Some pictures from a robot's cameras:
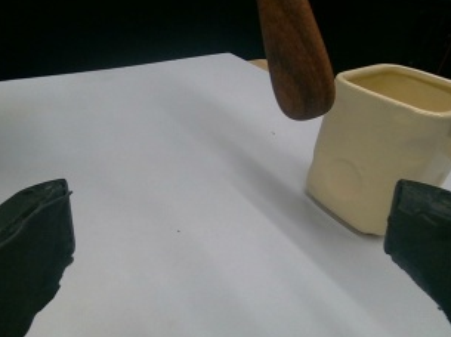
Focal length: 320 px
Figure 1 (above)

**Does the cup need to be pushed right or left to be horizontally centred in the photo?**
left

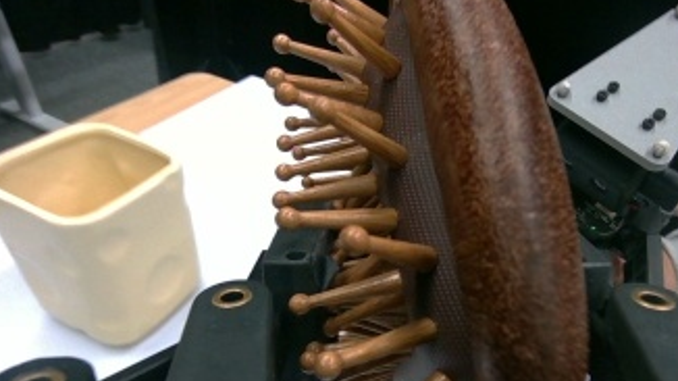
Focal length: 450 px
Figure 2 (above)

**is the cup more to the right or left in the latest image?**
left

